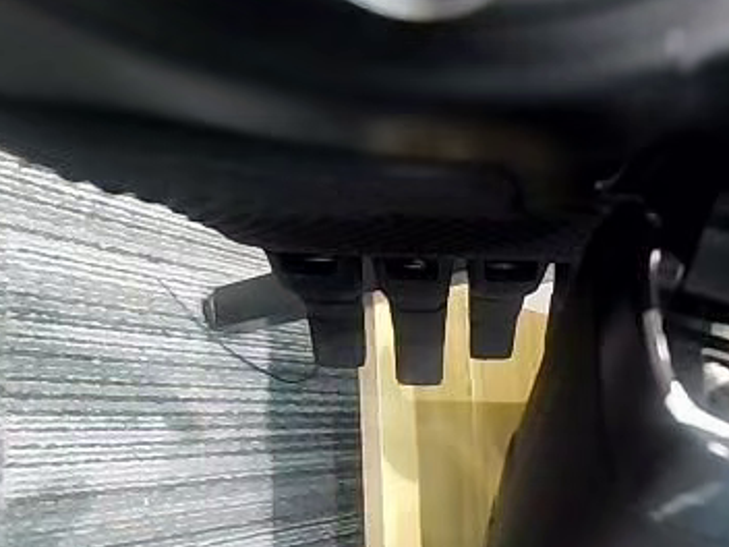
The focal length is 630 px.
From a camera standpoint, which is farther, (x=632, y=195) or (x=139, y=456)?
(x=139, y=456)

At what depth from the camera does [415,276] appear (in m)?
0.122

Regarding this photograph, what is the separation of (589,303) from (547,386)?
14mm

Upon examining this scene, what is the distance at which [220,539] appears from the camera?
663 millimetres

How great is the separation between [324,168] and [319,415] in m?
0.714

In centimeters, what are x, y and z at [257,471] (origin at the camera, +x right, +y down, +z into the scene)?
(-11.6, 21.8, 70.2)

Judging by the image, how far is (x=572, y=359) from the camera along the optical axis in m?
0.066

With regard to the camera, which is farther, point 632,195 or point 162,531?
point 162,531

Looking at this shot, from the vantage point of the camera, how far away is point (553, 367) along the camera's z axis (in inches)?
2.83

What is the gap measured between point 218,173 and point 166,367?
2.129ft

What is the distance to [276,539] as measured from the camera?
689mm

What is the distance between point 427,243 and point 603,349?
32mm

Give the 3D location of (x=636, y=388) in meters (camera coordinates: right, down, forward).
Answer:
(0.026, 0.011, 0.057)

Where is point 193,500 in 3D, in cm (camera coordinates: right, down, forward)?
(-17.2, 23.2, 66.1)

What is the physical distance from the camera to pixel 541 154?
6.2 cm

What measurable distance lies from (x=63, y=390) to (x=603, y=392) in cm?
64.9

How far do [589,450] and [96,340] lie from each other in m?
0.655

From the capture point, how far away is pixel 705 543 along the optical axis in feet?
0.183

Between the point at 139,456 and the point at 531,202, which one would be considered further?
the point at 139,456

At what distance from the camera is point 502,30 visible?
2.16 inches

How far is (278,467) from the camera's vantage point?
2.349 ft
